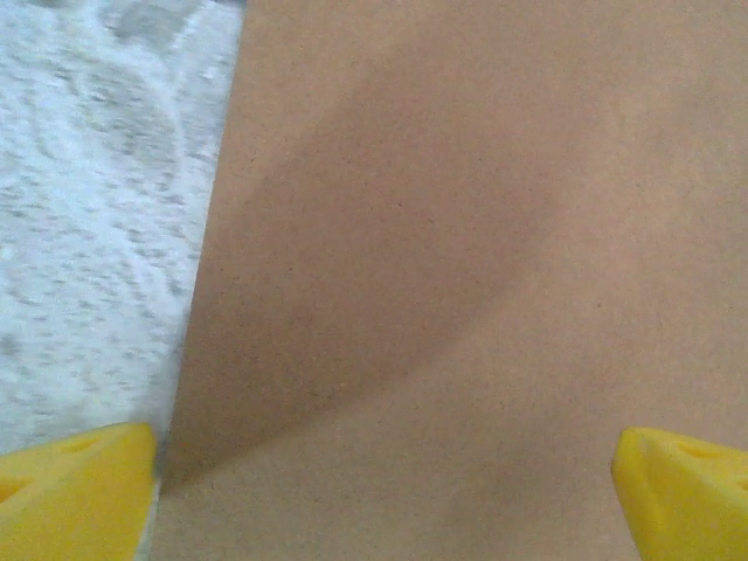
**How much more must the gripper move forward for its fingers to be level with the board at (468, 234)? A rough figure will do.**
44mm

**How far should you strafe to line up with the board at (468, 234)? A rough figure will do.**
21mm to the right

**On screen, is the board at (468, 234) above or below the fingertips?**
above

